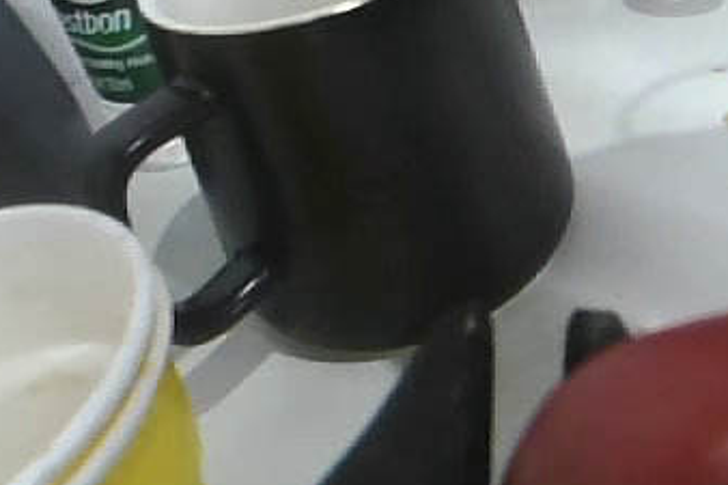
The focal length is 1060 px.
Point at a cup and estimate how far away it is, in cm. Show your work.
Position in the image: (356, 100)
Edges: (91, 202), (533, 57)
Apparent span = √((533 - 91)² + (202 - 57)²) = 465 px
Real span ≈ 9.7 cm
Depth = focal length × real span / apparent span = 1060 × 9.7 / 465 = 22.1 cm
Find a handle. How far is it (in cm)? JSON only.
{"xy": [701, 423], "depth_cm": 6.9}
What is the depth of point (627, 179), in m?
0.27
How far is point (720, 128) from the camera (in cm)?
28.3
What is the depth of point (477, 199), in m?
0.23
